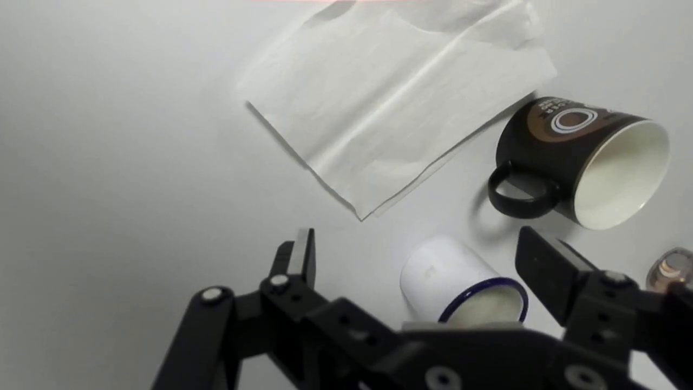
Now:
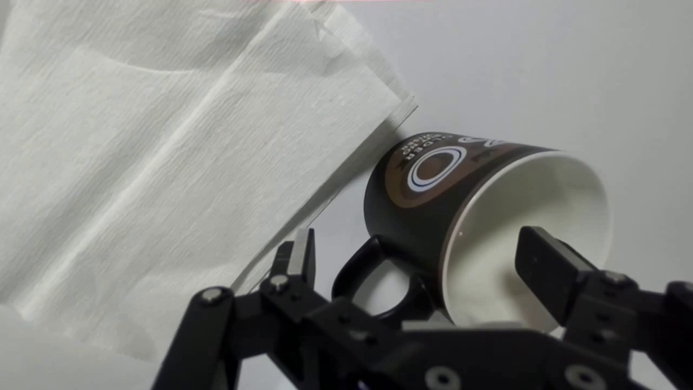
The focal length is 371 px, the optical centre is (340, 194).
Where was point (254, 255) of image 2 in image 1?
[433, 160]
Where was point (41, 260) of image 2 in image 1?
[332, 138]
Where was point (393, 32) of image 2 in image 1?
[552, 25]
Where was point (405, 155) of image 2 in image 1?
[544, 109]
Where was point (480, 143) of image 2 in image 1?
[603, 109]
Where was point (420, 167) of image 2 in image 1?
[562, 118]
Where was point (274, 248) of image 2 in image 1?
[442, 157]
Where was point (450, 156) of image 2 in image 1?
[586, 115]
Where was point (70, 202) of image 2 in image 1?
[357, 105]
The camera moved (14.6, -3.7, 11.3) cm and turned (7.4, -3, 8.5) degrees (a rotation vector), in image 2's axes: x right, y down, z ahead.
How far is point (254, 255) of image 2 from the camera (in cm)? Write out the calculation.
Match in image 1: (433, 160)
Lens distortion: small
With the camera's turn undone = (433, 160) rotated by (-7.4, 3, -8.5) degrees = (451, 193)
Parallax in x = 451 - 254 = 197 px
Pixels from centre = 451 - 340 = 111 px
Depth = (focal length × move right - pixels from centre × move ahead) / parallax = (371 × 14.6 - 111 × 11.3) / 197 = (5416.6 - 1254.3) / 197 = 4162.3 / 197 = 21.1 cm
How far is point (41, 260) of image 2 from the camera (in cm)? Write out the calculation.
Match in image 1: (332, 138)
Lens distortion: small
With the camera's turn undone = (332, 138) rotated by (-7.4, 3, -8.5) degrees = (347, 187)
Parallax in x = 347 - 41 = 306 px
Pixels from centre = 347 - 340 = 7 px
Depth = (focal length × move right - pixels from centre × move ahead) / parallax = (371 × 14.6 - 7 × 11.3) / 306 = (5416.6 - 79.1) / 306 = 5337.5 / 306 = 17.4 cm
